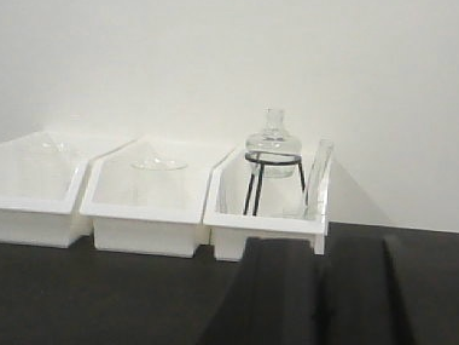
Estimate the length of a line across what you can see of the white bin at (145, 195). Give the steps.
Actual span ~ 15.1 cm
Edge pixels: (86, 189), (204, 201)
Span in the image = sqrt((204 - 86)**2 + (201 - 189)**2) = 119 px
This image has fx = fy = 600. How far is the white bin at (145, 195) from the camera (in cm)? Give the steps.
Distance = focal length * actual span / span in the image = 600 * 15.1 / 119 = 76.1 cm
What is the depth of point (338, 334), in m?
0.09
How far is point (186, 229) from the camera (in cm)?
76.4
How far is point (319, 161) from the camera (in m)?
0.90
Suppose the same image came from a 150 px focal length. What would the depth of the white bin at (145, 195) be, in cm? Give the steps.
Distance = focal length * actual span / span in the image = 150 * 15.1 / 119 = 19.0 cm
